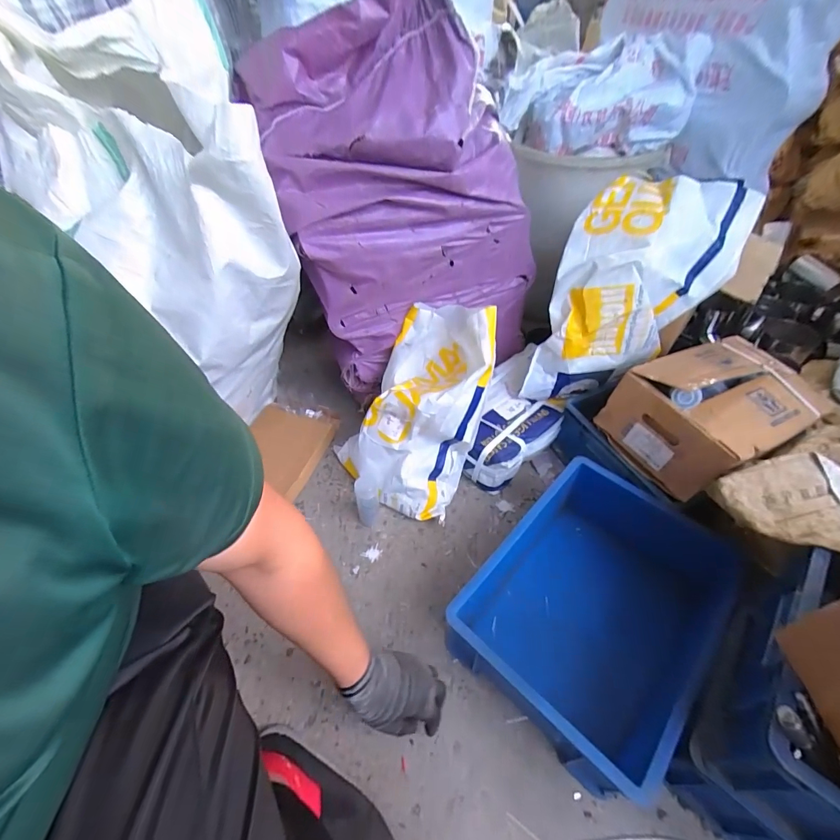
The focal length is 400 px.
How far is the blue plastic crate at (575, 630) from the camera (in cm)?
65.0
